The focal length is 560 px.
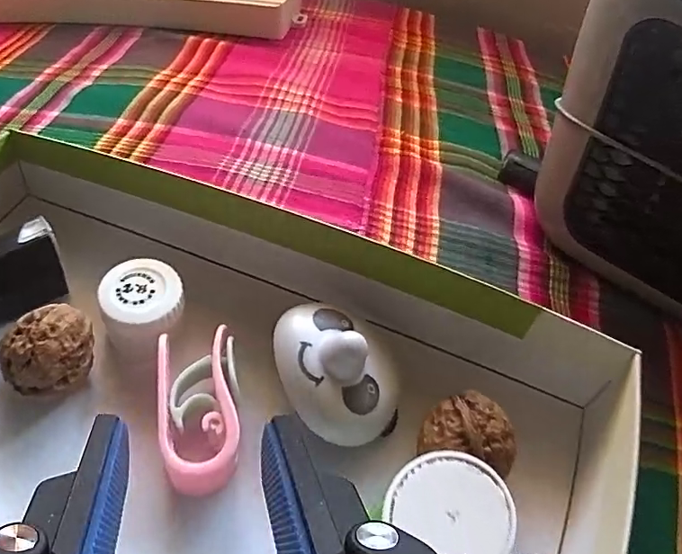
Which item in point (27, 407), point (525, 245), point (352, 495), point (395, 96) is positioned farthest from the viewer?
point (395, 96)

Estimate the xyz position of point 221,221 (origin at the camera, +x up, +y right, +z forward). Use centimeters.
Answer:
(1.8, -3.9, 18.0)

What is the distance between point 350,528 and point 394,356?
0.099m

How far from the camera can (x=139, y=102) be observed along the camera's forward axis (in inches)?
10.41

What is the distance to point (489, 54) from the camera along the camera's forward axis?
37.8cm

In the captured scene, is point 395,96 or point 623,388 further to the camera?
point 395,96

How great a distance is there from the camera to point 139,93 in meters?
0.270

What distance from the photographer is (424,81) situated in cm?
32.6

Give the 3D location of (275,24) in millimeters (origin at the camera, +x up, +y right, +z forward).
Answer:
(161, -34, 327)

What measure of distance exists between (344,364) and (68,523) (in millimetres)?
89

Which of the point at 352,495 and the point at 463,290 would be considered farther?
the point at 463,290

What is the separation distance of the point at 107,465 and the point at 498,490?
0.089m

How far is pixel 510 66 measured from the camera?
37.0 cm

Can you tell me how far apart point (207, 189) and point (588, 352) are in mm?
133

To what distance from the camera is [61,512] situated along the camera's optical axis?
76mm

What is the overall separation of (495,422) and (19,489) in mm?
135

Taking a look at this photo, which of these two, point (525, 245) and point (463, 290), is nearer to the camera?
point (463, 290)

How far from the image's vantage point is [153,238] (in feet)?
0.645

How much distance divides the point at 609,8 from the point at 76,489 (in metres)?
0.214

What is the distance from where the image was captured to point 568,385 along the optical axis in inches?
6.89

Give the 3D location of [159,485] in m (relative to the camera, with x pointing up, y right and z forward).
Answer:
(-0.058, -0.048, 0.140)

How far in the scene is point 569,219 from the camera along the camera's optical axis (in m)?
0.213

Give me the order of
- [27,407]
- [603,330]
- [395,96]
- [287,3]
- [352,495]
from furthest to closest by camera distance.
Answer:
[287,3], [395,96], [603,330], [27,407], [352,495]
